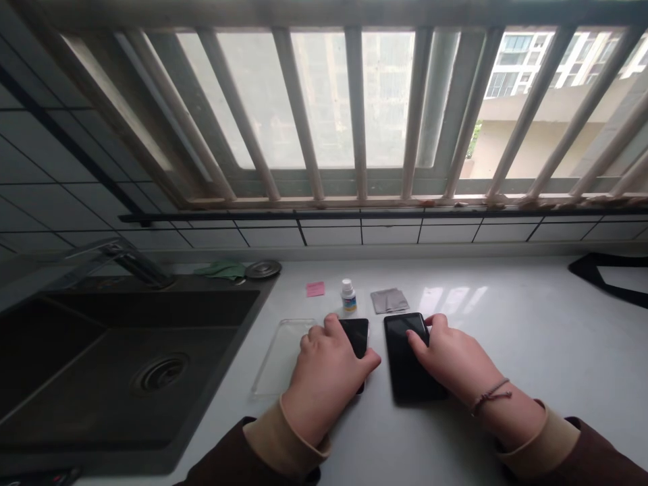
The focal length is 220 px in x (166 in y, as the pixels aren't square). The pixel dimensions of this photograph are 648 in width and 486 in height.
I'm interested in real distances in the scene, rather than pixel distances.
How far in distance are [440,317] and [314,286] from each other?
28.9 cm

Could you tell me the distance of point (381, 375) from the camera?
325mm

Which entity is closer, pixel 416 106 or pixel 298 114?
pixel 416 106

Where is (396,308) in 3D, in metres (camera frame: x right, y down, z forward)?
(0.151, 0.184, 0.431)

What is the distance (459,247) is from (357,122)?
451mm

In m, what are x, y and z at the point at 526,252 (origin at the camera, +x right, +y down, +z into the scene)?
(0.548, 0.036, 0.485)

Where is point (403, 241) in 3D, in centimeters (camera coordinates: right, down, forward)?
(21.1, -0.7, 54.2)

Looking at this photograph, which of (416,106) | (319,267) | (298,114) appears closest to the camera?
(416,106)

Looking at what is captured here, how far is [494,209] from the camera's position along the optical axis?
1.421 ft

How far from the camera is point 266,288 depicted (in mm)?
556

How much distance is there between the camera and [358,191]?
0.485 metres

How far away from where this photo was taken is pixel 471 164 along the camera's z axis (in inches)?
93.45

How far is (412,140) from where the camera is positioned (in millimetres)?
383

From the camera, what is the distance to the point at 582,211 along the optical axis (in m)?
0.397

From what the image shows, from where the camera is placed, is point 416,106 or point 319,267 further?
point 319,267

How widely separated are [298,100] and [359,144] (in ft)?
0.428

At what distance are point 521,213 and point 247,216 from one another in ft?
2.150

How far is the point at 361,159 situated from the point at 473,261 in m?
0.444

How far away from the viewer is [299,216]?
54.0 cm

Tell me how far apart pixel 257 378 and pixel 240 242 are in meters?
0.412

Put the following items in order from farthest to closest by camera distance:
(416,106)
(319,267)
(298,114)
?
(319,267) → (298,114) → (416,106)

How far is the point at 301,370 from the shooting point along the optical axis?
28.9 cm
